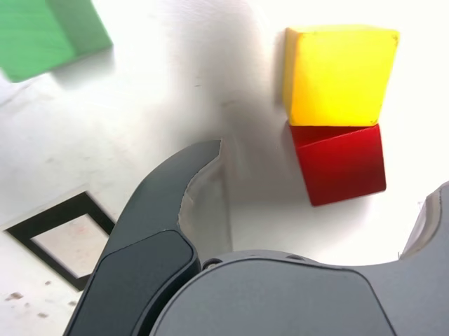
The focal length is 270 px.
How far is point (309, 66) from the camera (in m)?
0.115
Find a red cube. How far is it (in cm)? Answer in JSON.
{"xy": [340, 157], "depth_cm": 13.6}
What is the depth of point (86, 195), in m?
0.217
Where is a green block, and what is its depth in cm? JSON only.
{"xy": [45, 34], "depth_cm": 11.9}
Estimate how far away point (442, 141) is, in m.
0.167
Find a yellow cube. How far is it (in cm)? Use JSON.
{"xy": [337, 69], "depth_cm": 11.5}
